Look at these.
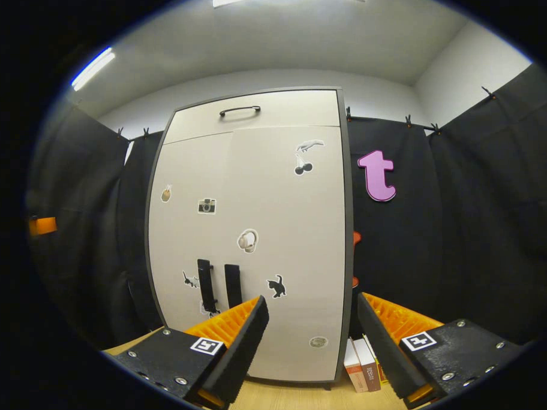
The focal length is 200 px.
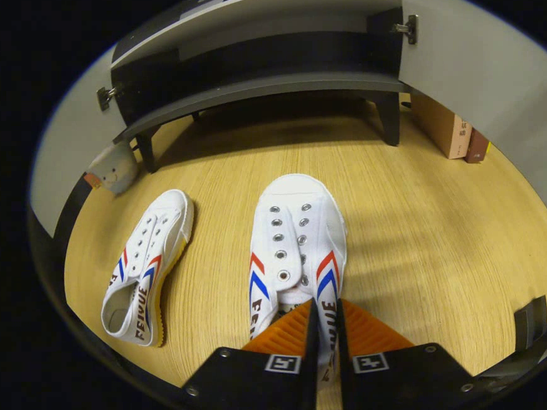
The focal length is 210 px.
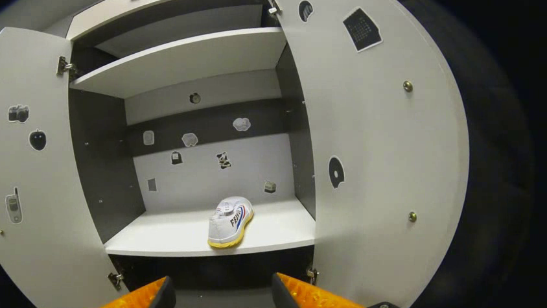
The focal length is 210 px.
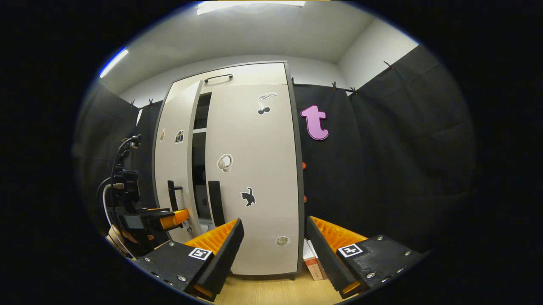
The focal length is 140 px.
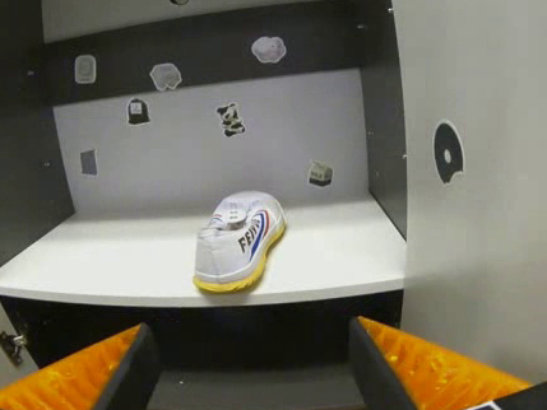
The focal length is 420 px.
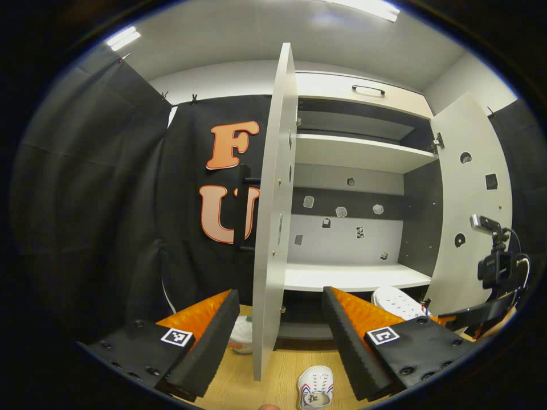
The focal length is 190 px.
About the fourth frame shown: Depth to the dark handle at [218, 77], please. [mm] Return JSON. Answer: {"result_mm": 475}
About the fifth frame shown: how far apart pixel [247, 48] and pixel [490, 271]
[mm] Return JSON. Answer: {"result_mm": 485}
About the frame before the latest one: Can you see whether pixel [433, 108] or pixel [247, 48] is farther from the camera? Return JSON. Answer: {"result": "pixel [247, 48]"}
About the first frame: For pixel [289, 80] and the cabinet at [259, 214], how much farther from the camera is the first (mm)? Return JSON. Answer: {"result_mm": 1254}
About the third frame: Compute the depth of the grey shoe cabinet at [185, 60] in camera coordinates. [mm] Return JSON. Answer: {"result_mm": 412}
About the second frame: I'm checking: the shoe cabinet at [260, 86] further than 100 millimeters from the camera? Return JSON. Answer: {"result": true}
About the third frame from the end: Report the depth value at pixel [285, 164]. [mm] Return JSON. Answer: {"result_mm": 377}
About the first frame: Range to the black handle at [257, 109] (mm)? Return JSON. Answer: {"result_mm": 509}
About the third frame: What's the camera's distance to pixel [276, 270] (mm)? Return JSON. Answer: {"result_mm": 527}
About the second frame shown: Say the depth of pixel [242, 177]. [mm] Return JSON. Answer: {"result_mm": 299}
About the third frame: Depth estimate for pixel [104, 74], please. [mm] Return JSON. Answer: {"result_mm": 325}
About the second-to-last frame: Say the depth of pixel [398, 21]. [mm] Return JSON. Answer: {"result_mm": 281}
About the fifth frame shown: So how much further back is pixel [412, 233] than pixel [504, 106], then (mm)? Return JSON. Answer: {"result_mm": 173}
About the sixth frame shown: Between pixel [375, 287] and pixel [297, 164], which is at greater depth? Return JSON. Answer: {"result": "pixel [297, 164]"}
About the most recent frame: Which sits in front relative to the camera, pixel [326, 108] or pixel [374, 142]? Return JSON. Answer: {"result": "pixel [374, 142]"}
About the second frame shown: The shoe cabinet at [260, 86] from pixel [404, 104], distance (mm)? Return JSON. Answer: {"result_mm": 427}
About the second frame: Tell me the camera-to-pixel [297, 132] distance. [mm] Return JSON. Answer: {"result_mm": 360}
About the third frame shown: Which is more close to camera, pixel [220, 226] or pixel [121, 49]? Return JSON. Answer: {"result": "pixel [220, 226]"}
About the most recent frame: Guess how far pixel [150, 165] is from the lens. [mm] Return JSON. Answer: {"result_mm": 845}
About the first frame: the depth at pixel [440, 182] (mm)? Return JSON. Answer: {"result_mm": 721}
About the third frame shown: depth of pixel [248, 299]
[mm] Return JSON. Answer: {"result_mm": 406}
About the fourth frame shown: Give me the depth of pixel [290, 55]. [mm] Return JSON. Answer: {"result_mm": 1633}
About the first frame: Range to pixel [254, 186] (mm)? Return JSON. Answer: {"result_mm": 411}
